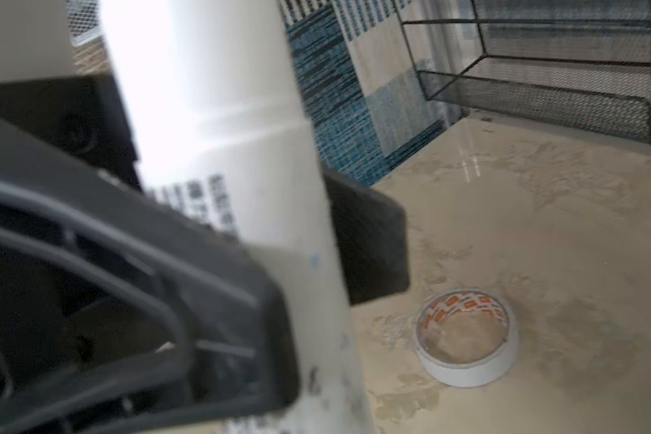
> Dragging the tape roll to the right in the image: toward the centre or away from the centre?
away from the centre
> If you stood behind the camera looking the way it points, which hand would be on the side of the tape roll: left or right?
right
